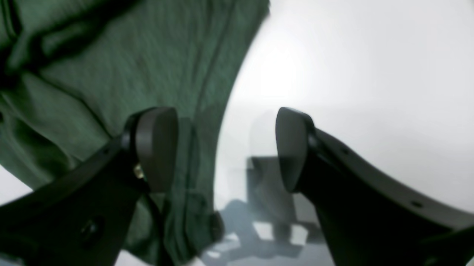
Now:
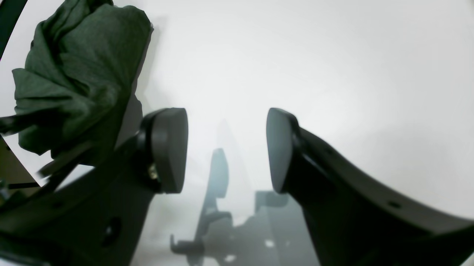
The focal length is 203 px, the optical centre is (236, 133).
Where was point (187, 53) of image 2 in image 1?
out of view
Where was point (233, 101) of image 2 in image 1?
out of view
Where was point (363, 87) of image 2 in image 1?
out of view
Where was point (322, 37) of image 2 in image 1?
out of view
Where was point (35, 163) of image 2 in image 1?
out of view
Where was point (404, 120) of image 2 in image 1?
out of view
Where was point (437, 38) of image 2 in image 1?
out of view
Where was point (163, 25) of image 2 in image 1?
out of view
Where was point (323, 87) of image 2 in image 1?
out of view
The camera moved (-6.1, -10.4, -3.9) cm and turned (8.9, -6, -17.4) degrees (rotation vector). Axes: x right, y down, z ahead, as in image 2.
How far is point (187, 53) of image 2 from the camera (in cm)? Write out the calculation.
Same point in image 1: out of view, so can't triangulate
Depth by eye ≈ 23.6 cm
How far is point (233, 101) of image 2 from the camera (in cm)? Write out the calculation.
Same point in image 1: out of view, so can't triangulate
Depth by eye ≈ 21.2 cm
